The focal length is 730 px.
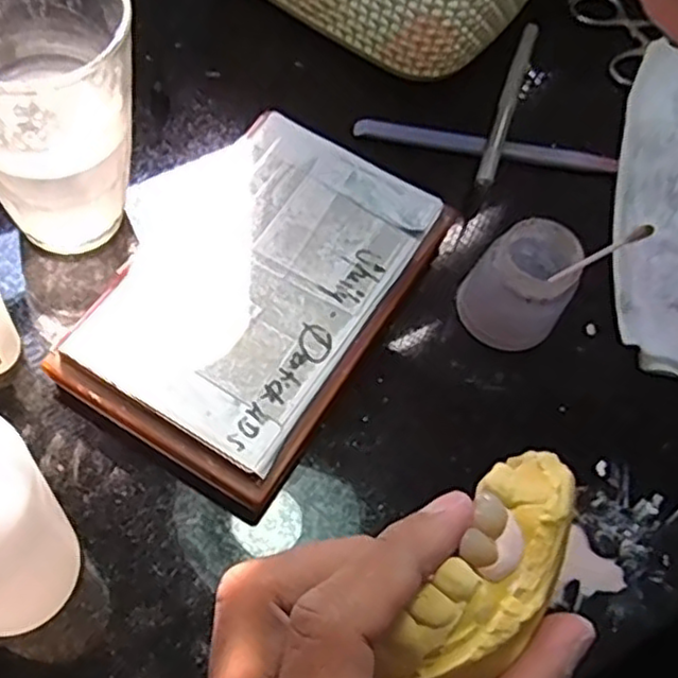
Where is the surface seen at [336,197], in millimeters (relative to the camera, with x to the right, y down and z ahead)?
(-2, -56, 310)

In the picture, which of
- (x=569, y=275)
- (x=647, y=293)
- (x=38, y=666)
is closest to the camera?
(x=38, y=666)

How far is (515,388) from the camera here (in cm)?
30.2

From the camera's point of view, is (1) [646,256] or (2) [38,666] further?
(1) [646,256]

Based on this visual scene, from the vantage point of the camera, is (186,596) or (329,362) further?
(329,362)

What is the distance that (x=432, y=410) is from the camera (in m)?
0.29

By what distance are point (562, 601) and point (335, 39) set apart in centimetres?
27.7

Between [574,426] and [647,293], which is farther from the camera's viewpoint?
[647,293]

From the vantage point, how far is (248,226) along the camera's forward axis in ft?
0.97

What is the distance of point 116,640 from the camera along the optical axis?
0.743ft

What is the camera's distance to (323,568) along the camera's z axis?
16.3 centimetres

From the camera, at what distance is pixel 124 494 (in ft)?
0.83

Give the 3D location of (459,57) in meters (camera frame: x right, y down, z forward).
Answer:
(0.054, -0.128, 0.368)

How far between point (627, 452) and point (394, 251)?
0.12 meters

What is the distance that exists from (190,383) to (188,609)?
7.9 cm

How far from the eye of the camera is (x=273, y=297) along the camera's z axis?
0.28 metres

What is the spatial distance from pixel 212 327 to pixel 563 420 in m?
0.14

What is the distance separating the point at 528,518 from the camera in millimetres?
170

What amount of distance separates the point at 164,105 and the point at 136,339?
139 millimetres

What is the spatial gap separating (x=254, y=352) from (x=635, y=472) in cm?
15.2

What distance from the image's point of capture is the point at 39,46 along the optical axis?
274 millimetres

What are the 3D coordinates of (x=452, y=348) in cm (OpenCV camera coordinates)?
(4.5, 0.5, 30.6)

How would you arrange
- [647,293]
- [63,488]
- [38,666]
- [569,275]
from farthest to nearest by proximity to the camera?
[647,293] → [569,275] → [63,488] → [38,666]
